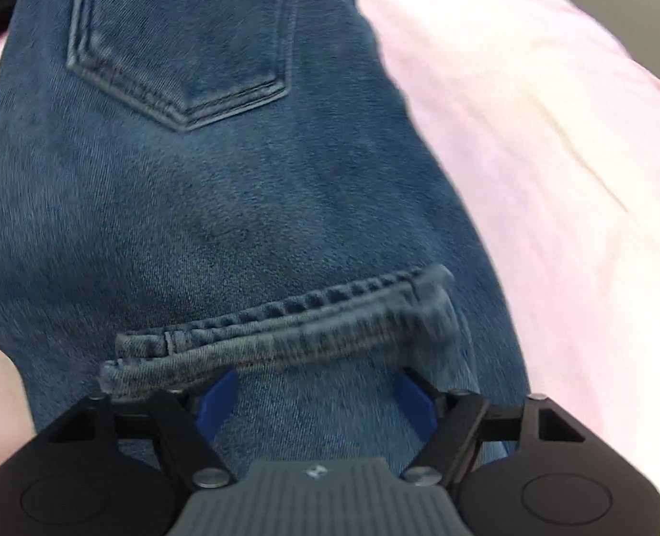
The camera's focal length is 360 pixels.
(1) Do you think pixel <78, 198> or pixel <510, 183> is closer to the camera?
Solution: Pixel <78, 198>.
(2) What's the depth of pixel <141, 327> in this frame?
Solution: 13.3 centimeters.
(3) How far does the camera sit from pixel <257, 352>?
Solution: 13.2 centimeters.
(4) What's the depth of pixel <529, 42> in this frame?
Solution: 32.3 centimeters.
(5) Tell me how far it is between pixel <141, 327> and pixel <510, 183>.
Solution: 24.2 centimeters.
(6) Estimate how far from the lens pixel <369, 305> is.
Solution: 14.2 centimeters.
